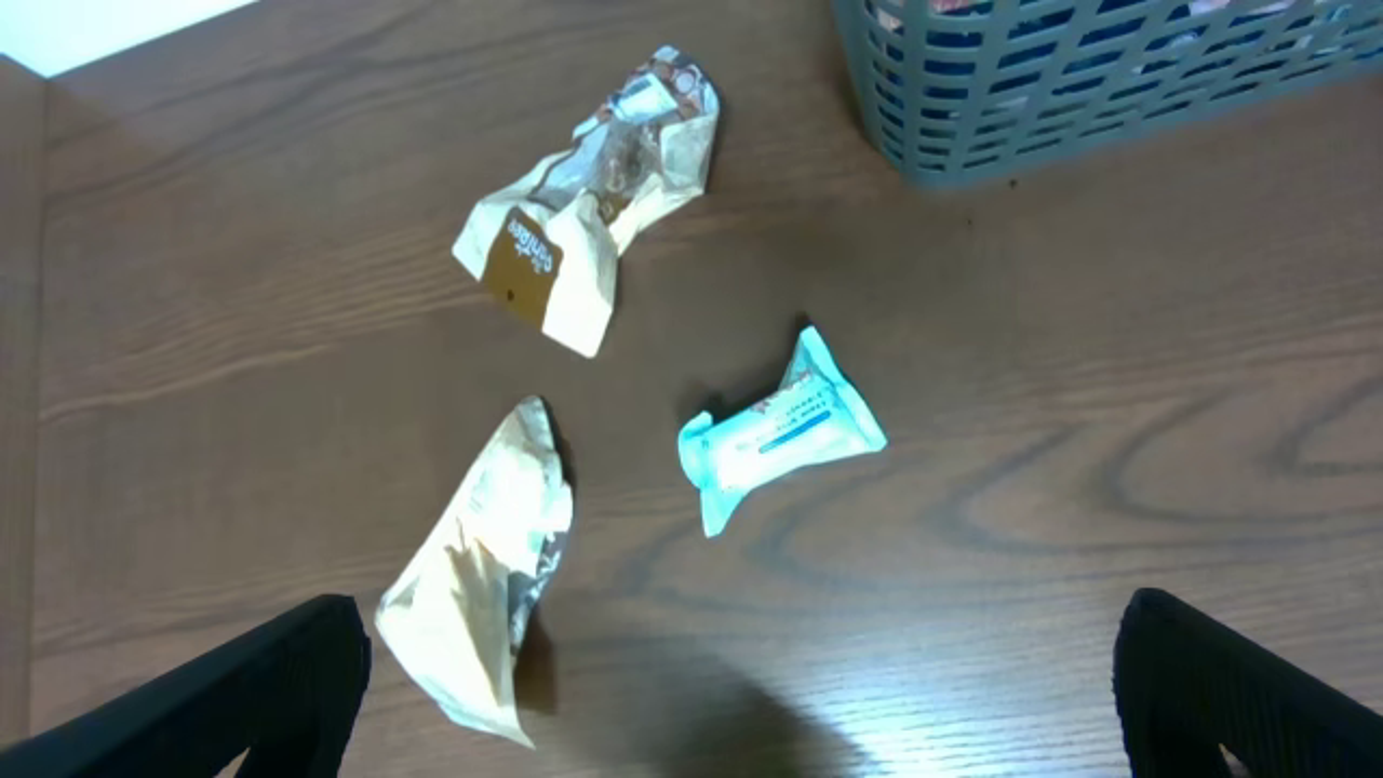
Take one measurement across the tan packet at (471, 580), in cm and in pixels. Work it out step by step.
Real size: about 17.9 cm
Opposite edges: (448, 716), (498, 429)
Size in pixels = sqrt((498 - 448)^2 + (716 - 429)^2) = 291 px
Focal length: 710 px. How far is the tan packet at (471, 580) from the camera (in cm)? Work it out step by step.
Depth = focal length * real size / size in pixels = 710 * 17.9 / 291 = 43.7 cm
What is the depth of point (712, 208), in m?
0.500
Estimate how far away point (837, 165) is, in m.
0.487
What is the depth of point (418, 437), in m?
0.513
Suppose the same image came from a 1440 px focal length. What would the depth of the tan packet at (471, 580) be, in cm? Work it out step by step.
Depth = focal length * real size / size in pixels = 1440 * 17.9 / 291 = 88.6 cm
